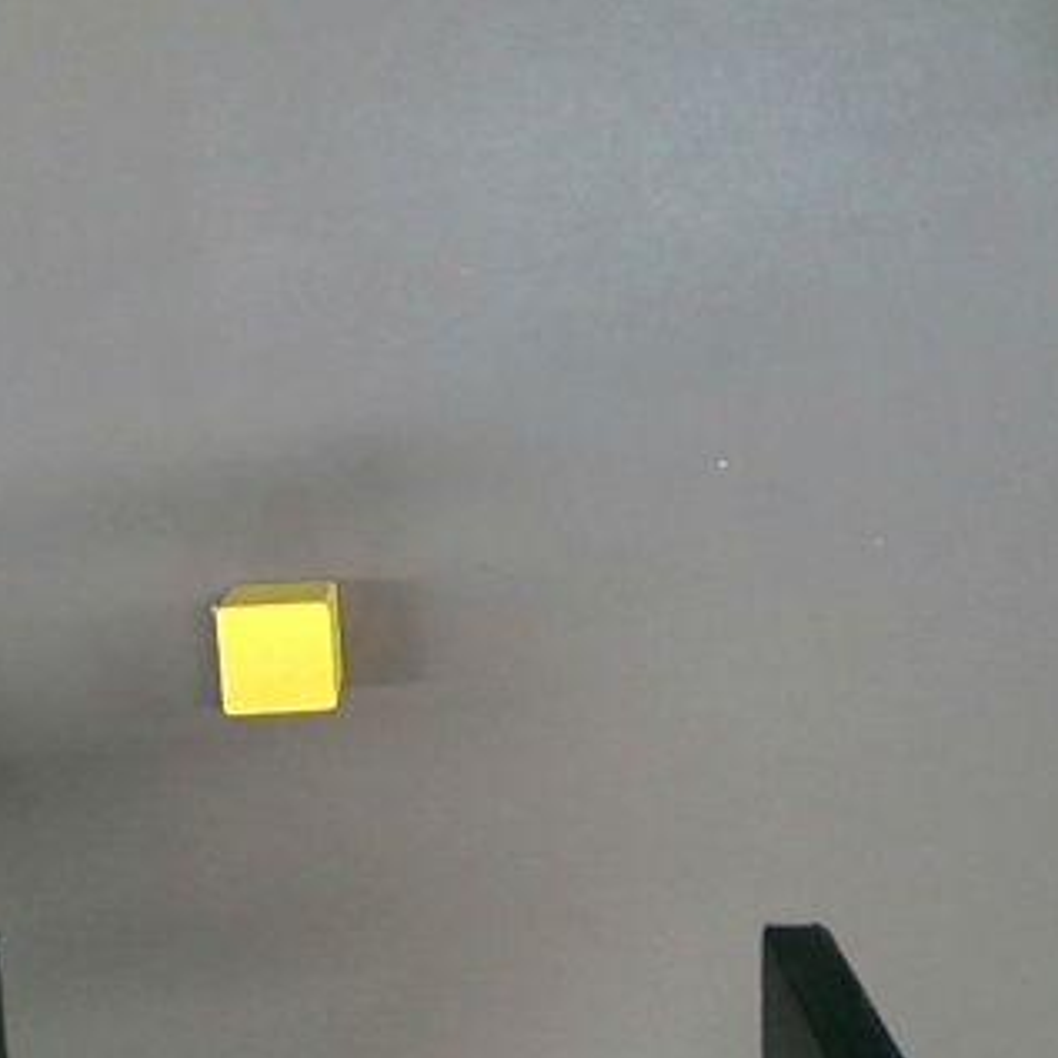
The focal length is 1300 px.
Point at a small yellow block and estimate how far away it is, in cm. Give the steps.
Position in the image: (278, 629)
Edges: (275, 586), (283, 713)
Apparent size = sqrt((283 - 275)^2 + (713 - 586)^2) = 127 px
Actual size ≈ 5.5 cm
Distance = focal length * actual size / apparent size = 1300 * 5.5 / 127 = 56.3 cm
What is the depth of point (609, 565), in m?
0.60
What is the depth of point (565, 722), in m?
0.61
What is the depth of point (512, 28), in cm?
56.6
